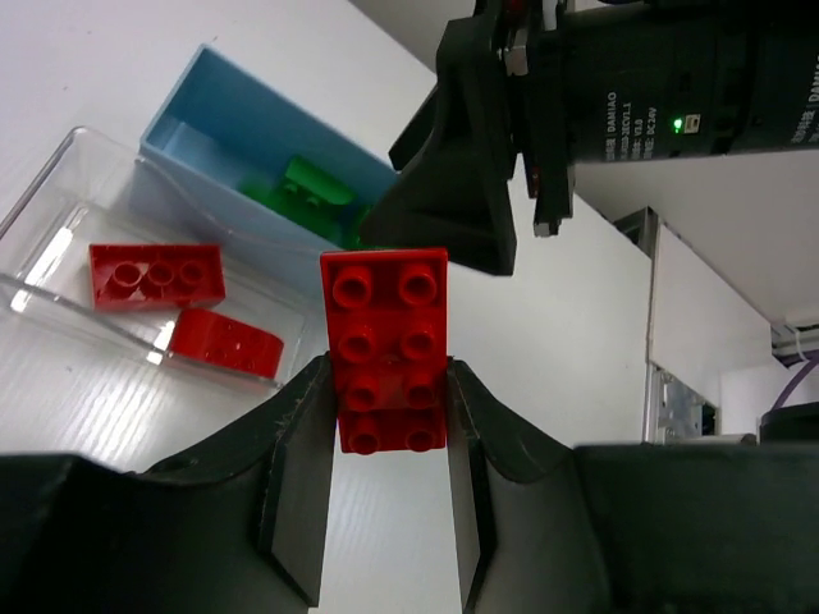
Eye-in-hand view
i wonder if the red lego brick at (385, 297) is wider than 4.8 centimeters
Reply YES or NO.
NO
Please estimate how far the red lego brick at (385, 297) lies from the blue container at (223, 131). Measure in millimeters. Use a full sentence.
The distance of the red lego brick at (385, 297) from the blue container at (223, 131) is about 241 millimeters.
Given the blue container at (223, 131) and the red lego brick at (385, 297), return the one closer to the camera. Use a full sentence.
Between the blue container at (223, 131) and the red lego brick at (385, 297), the one that comes first in depth is the red lego brick.
